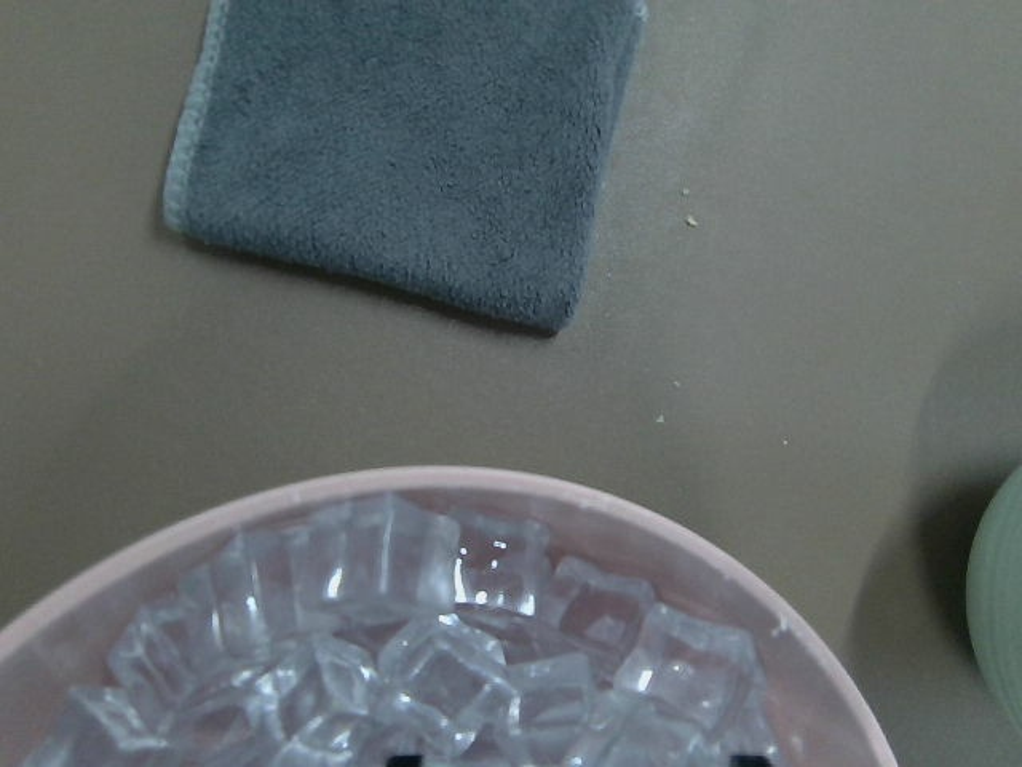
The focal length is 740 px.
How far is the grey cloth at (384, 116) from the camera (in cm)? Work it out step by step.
Physical span ≈ 12.1 cm
Edges: (195, 72), (603, 167)
Span in pixels = √((603 − 195)² + (167 − 72)²) = 419 px
Distance from the camera = focal length × physical span / span in pixels = 740 × 12.1 / 419 = 21.4 cm
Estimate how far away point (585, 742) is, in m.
0.161
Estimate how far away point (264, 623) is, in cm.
15.6
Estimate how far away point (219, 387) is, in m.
0.213
